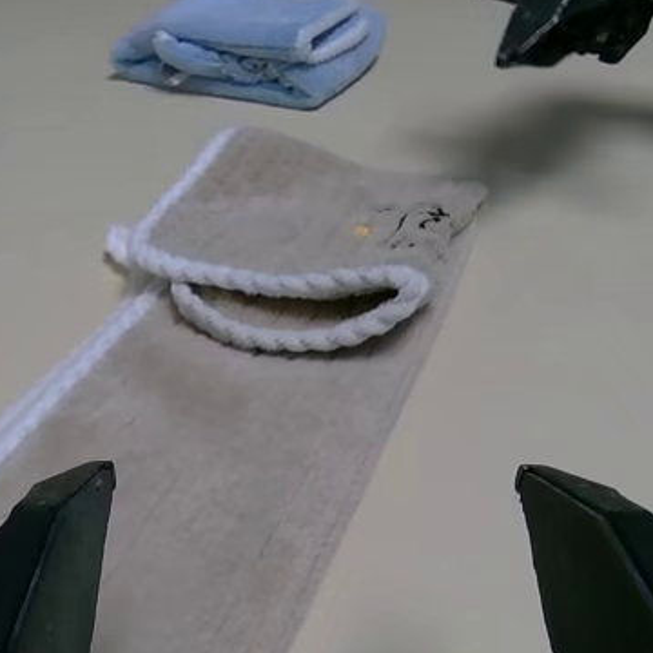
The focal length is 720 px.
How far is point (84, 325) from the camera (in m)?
0.302
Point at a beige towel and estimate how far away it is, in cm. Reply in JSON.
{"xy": [242, 450], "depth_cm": 23.9}
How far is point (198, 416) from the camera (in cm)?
25.2
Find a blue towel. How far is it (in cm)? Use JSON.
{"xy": [282, 48], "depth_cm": 44.3}
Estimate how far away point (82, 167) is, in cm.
41.8
